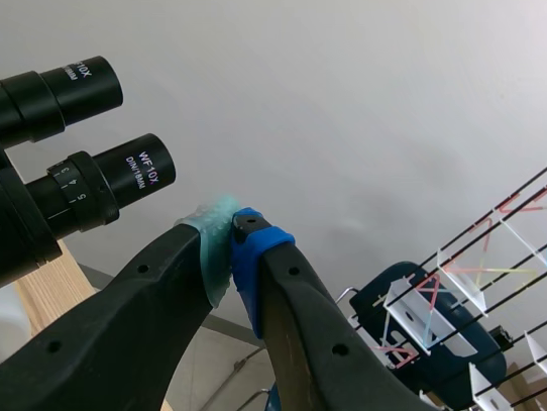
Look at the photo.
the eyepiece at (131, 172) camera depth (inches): 7.3
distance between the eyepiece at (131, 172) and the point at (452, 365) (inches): 44.8
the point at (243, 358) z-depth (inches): 66.0
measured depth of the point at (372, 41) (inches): 38.0
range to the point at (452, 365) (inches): 42.1
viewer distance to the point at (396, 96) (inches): 41.3
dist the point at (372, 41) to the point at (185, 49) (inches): 17.8
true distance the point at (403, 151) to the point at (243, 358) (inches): 43.0
